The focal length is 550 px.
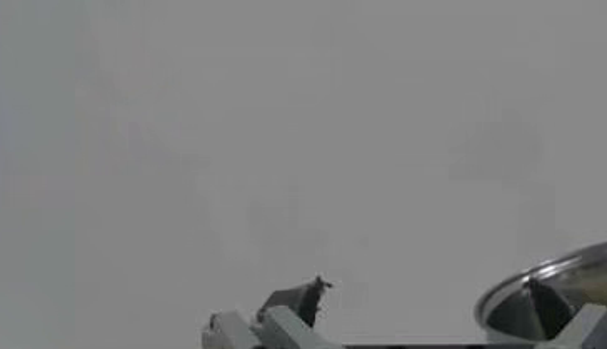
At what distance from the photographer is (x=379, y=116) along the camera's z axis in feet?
2.06

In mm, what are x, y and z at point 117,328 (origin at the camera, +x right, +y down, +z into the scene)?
(-212, 178, 686)

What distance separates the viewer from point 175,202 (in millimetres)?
669

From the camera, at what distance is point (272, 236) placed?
654 millimetres

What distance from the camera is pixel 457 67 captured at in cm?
61.2

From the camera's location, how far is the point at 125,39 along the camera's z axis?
66.9 centimetres

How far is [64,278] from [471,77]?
52.6cm

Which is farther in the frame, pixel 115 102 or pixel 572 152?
pixel 115 102

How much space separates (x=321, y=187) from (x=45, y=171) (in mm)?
318

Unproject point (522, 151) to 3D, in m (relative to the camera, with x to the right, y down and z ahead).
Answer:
(0.253, -0.027, 0.603)

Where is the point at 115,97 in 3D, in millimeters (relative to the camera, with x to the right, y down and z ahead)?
(-211, -88, 674)

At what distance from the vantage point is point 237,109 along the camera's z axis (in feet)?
2.15

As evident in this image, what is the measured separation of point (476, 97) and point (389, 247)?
0.20 meters

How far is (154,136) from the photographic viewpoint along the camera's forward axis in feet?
2.19

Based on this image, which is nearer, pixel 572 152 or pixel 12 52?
pixel 572 152

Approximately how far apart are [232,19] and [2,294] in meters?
0.42

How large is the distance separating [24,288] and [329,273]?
354 mm

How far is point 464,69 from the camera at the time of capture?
611 millimetres

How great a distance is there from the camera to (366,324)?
25.23 inches

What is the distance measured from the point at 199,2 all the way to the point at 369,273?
36.8cm
